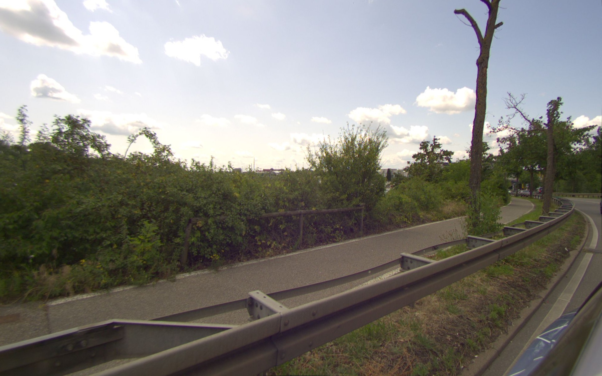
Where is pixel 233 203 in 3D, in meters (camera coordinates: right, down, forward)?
(-1.05, 0.30, 5.16)

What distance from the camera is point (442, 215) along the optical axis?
40.1 ft

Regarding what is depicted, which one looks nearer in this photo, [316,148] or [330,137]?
[330,137]

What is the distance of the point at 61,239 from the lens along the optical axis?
3947mm

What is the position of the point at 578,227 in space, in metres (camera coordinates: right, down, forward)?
(9.61, 1.42, 10.64)

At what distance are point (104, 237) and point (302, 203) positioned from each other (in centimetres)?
373

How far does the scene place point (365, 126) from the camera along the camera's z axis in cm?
941

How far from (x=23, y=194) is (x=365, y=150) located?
745cm

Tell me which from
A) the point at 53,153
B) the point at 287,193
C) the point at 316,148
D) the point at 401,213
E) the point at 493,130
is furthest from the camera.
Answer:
the point at 493,130

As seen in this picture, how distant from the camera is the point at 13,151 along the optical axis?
4.22m

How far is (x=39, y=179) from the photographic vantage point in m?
3.92

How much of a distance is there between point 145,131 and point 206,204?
8.66ft

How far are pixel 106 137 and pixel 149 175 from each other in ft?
5.06

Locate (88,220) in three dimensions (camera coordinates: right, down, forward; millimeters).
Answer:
(-2957, 499, 4423)

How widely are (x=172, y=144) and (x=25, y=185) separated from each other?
2748 mm

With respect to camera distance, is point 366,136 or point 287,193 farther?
point 366,136

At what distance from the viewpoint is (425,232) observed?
9056mm

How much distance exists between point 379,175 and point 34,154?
7540mm

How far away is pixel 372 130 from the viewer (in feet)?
27.8

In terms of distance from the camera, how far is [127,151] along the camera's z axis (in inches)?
227

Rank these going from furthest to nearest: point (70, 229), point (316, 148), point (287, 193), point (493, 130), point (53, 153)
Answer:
point (493, 130) > point (316, 148) > point (287, 193) > point (53, 153) > point (70, 229)

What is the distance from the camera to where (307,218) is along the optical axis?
7.18 m
